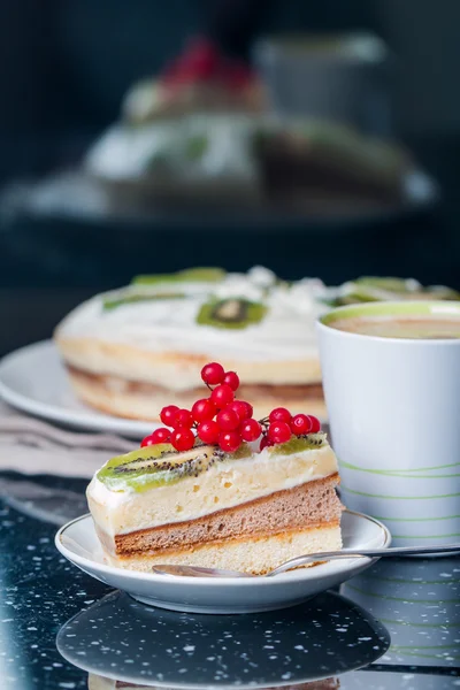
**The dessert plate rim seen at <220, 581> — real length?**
0.140 m

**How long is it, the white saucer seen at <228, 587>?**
0.133 m

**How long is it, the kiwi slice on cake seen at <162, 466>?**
0.070 m

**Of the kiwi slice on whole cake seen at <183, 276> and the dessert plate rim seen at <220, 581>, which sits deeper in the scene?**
the kiwi slice on whole cake

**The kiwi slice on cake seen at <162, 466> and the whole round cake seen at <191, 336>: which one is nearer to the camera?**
the kiwi slice on cake

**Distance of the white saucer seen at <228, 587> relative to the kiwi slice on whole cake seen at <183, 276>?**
0.461 m

